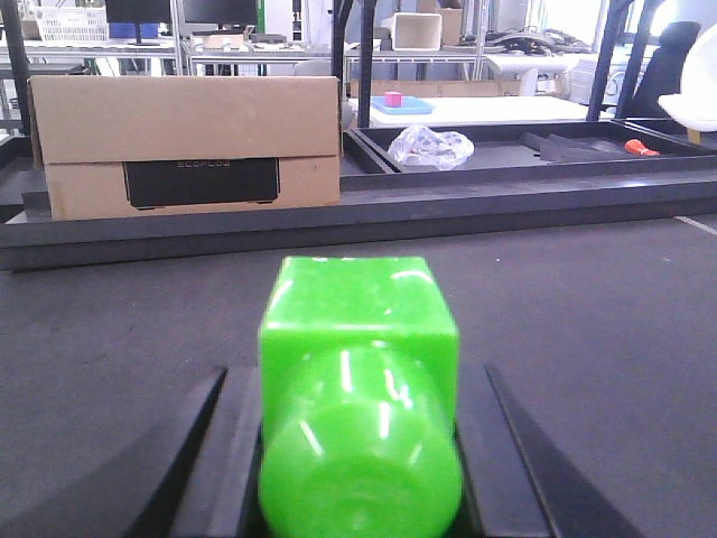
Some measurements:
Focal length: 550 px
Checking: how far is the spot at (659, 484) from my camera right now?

51.8 cm

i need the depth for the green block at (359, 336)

8.9 cm

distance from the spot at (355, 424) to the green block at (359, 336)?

1.5 cm

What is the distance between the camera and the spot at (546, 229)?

106.8 cm

